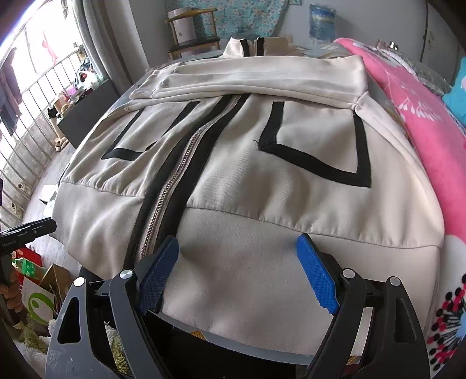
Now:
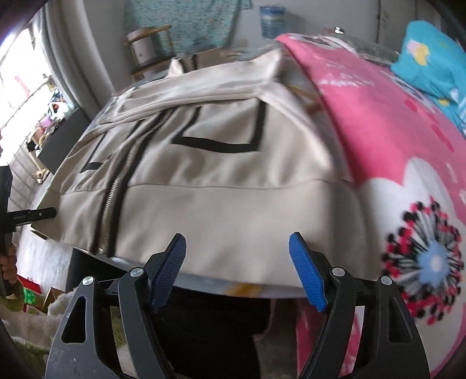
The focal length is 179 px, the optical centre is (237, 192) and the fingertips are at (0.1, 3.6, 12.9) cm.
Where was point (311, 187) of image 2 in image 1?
[430, 255]
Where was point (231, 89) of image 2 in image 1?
[321, 90]
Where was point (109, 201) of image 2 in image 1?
[151, 221]
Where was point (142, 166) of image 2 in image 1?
[211, 177]
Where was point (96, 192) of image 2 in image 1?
[127, 200]
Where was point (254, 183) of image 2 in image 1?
[374, 237]
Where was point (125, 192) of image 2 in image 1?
[181, 214]
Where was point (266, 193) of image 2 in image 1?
[388, 252]
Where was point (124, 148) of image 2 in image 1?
[172, 138]
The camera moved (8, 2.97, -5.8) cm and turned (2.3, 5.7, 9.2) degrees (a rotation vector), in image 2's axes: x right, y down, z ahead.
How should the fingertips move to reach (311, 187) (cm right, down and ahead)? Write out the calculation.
In image 1: (430, 255)
Lens distortion: too large to triangulate
Depth ~ 14.0 cm
Right of the camera ~ 6.2 cm
Down from the camera ~ -0.4 cm
Offset = (right, down, depth) - fingertips = (6.2, -0.4, 14.0) - (0.1, 3.6, 12.9) = (6.1, -4.0, 1.1) cm
Is that point where the fingertips would close? no
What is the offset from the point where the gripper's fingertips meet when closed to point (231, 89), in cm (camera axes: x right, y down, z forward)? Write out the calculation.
In image 1: (321, 90)
Lens distortion: too large to triangulate
Depth ~ 26.3 cm
Right of the camera ~ -1.0 cm
Down from the camera ~ -17.1 cm
Offset = (right, down, depth) - fingertips = (-1.0, -17.1, 26.3) - (0.1, 3.6, 12.9) = (-1.1, -20.7, 13.4) cm
Is that point where the fingertips would close? no
